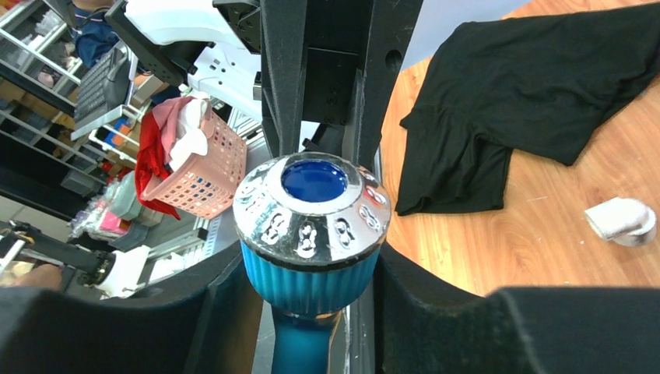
Report the depth value at pixel [403, 26]. Reply in plain English.
Answer: Pixel [403, 26] has a depth from the camera of 14.4 cm.
Work out which of pixel [649, 118] and pixel [240, 128] is closer to the camera. Reply in plain English.
Answer: In this photo, of pixel [649, 118] and pixel [240, 128], the one closer to the camera is pixel [649, 118].
Taking depth into account, what's the distance between pixel [649, 118] and pixel [240, 128]? Reply in plain English.
Answer: Between pixel [649, 118] and pixel [240, 128], the distance is 97.0 cm.
Pixel [61, 91] — depth? Reply in plain English.
Answer: The estimated depth of pixel [61, 91] from the camera is 368.6 cm.
